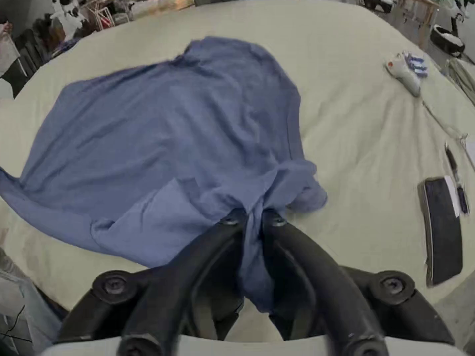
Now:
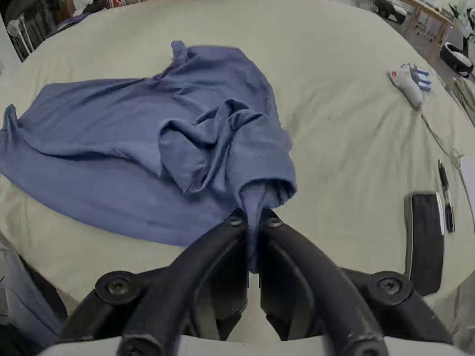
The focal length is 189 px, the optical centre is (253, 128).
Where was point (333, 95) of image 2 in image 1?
[335, 93]
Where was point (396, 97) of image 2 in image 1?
[395, 87]
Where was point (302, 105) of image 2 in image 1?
[306, 106]
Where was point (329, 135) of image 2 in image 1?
[337, 133]
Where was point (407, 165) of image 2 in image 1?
[415, 152]
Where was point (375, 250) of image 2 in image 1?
[396, 240]
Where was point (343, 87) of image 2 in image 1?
[344, 83]
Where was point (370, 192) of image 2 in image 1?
[384, 183]
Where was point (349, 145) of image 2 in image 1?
[358, 141]
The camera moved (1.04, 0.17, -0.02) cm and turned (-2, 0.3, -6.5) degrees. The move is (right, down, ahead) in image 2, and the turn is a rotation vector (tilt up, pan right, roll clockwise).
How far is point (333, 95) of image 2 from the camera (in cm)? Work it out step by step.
In image 1: (335, 93)
Lens distortion: too large to triangulate
Depth ~ 32.7 cm
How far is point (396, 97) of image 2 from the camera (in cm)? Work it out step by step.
In image 1: (395, 87)
Lens distortion: too large to triangulate
Depth ~ 33.9 cm
